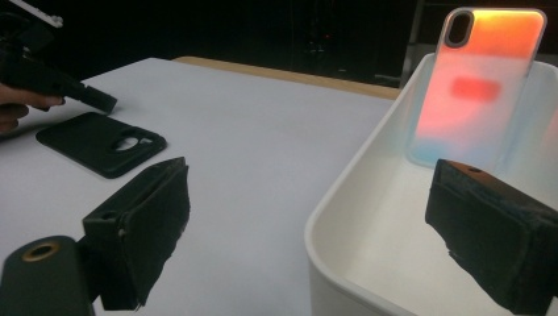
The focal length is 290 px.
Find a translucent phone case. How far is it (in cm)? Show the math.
Pixel: (491, 36)
Edge pixels: (434, 72), (516, 99)
Size in pixels = sqrt((516 - 434)^2 + (99 - 72)^2) = 86 px
True size ≈ 7.4 cm
Distance = focal length * true size / size in pixels = 290 * 7.4 / 86 = 25.0 cm
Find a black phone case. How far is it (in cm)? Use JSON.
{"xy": [87, 137], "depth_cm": 34.0}
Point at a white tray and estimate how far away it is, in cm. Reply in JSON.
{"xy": [384, 270], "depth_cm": 19.4}
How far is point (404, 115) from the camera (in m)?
0.227
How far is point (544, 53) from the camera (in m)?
1.274
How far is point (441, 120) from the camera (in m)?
0.275
